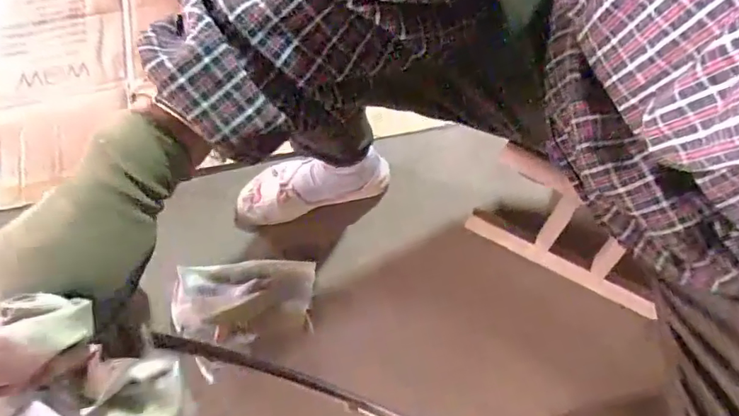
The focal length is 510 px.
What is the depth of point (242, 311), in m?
0.747
